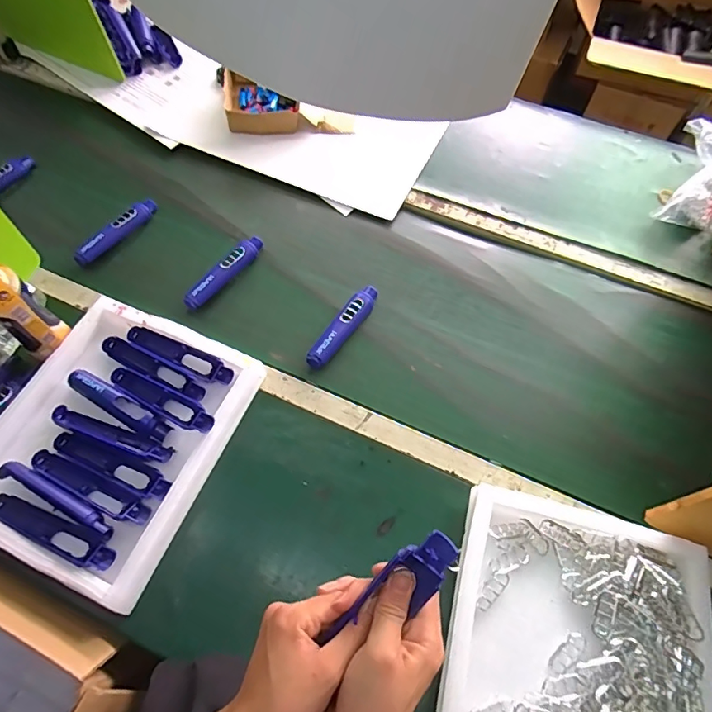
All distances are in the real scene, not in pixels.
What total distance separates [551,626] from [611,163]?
0.855 meters

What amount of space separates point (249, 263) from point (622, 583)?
708 mm

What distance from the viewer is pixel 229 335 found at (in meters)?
0.783

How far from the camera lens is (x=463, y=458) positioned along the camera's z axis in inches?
27.13

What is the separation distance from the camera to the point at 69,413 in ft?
2.217

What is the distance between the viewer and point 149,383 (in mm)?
693

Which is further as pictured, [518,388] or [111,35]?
[111,35]

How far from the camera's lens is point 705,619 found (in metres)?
0.553

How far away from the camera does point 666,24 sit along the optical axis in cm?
187.9

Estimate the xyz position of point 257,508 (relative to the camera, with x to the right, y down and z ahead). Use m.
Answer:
(-0.134, 0.206, 0.656)

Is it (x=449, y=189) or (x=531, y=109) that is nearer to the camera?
(x=449, y=189)

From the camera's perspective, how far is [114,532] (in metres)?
0.611

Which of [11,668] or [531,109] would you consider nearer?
[11,668]

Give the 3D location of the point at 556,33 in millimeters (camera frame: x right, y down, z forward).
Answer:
(777, -1251, 1879)

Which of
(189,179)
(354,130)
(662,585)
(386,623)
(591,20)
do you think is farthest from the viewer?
(591,20)

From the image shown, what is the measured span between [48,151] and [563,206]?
0.993m

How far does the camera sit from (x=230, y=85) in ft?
3.300

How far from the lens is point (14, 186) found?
0.914 metres

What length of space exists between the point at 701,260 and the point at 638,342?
0.236 meters

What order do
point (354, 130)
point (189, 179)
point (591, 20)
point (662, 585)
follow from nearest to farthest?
point (662, 585) < point (189, 179) < point (354, 130) < point (591, 20)

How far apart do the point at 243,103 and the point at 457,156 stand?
0.457 metres

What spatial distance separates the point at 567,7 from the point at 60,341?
2.094 m

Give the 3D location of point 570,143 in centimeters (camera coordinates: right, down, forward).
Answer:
(43.5, -43.1, 98.3)
